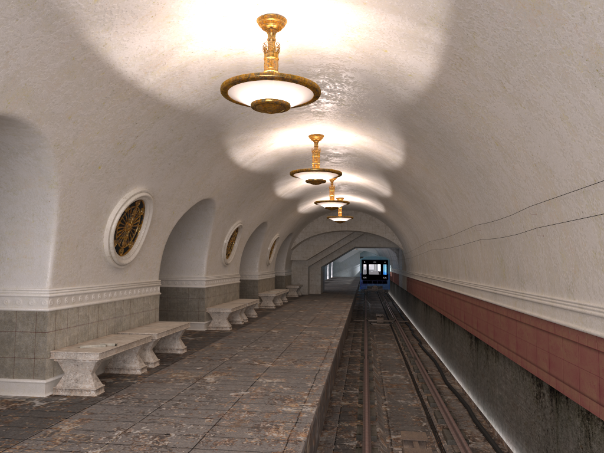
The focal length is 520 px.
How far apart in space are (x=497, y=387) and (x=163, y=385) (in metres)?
5.03

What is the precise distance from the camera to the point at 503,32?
3.87 m

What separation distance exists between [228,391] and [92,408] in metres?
1.55

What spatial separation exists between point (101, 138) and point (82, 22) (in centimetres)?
184

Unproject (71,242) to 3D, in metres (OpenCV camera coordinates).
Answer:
(-2.84, 0.20, 6.45)

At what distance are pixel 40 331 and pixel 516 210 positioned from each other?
570 centimetres

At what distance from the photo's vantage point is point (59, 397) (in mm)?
5958

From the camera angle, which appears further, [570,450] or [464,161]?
[464,161]

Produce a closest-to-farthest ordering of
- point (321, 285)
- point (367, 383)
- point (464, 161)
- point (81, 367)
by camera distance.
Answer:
point (81, 367) → point (464, 161) → point (367, 383) → point (321, 285)

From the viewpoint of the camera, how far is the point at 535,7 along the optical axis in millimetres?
3360

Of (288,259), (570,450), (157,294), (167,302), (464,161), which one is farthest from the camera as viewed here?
(288,259)

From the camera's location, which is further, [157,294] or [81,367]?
[157,294]

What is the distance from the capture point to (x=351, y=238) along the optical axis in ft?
84.8

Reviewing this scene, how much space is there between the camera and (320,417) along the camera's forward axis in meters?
6.13

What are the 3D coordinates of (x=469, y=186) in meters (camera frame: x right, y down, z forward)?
(2.43, -0.59, 7.59)

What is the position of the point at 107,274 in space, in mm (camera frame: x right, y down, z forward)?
(-2772, 686, 7460)

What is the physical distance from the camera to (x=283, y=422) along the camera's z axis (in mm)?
5127

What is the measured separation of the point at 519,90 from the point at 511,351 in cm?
394

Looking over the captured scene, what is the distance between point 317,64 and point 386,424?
19.5 ft

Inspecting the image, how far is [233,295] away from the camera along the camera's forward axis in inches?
576

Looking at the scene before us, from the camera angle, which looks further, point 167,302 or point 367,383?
point 167,302

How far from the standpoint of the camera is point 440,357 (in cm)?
1427

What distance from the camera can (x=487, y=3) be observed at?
12.2 feet
